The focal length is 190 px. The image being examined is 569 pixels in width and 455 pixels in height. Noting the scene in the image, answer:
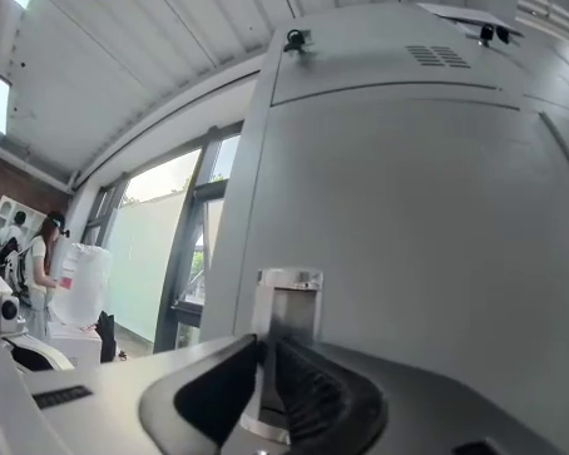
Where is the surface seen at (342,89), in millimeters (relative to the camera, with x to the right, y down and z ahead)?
(61, -139, 168)

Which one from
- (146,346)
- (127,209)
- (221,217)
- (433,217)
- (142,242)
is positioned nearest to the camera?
(433,217)

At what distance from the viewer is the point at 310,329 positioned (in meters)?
0.099

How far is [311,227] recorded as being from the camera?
0.121 m

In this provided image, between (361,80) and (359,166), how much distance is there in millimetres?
117

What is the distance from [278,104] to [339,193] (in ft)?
0.445

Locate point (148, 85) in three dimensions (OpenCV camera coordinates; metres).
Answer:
(-1.265, -1.405, 1.330)

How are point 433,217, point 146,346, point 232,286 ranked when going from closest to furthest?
1. point 433,217
2. point 232,286
3. point 146,346

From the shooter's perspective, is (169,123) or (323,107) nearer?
(323,107)

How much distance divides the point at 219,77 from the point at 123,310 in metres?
2.112

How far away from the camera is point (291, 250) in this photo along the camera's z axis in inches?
4.69

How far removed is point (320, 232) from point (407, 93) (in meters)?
0.157

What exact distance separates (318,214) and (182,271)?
1216 millimetres

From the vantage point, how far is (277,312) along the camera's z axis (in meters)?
0.112

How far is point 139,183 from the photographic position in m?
1.878

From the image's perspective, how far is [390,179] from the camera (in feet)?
0.379

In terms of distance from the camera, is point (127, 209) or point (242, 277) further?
point (127, 209)

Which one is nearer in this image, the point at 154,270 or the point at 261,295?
the point at 261,295

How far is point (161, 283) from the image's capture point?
1.159m

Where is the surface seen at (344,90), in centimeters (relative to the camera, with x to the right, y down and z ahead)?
(6.1, -13.5, 16.5)

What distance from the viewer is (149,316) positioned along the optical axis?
109.8 centimetres

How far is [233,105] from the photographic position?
4.450 feet

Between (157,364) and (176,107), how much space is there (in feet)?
6.558
